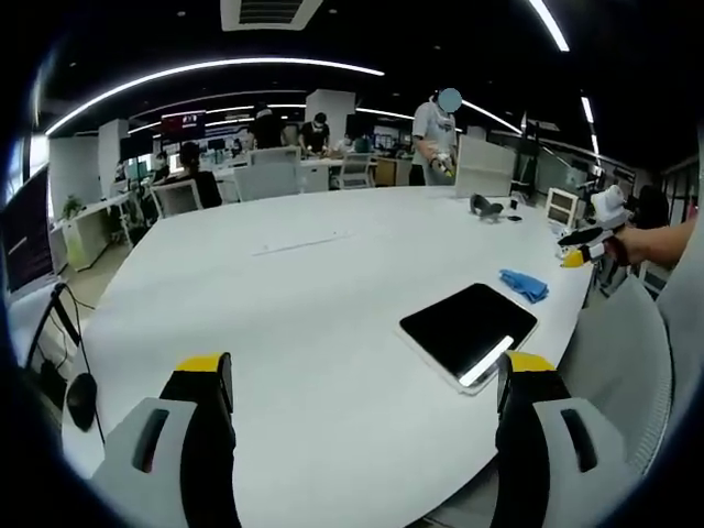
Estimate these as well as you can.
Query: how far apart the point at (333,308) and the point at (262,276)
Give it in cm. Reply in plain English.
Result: Somewhere around 20.3 cm.
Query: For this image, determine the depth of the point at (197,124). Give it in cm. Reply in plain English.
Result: The camera is 203.4 cm from the point at (197,124).
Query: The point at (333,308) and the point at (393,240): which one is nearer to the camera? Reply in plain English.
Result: The point at (333,308) is the nearer one.
